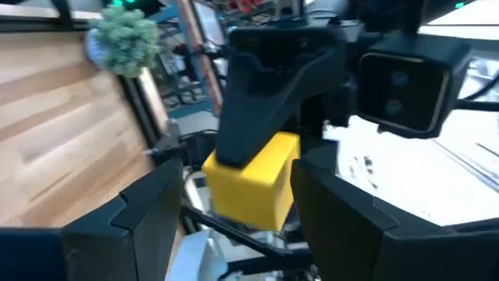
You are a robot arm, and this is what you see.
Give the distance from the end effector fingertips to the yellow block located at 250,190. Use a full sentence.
Right now, the yellow block located at 250,190 is 0.7 cm from the gripper tips.
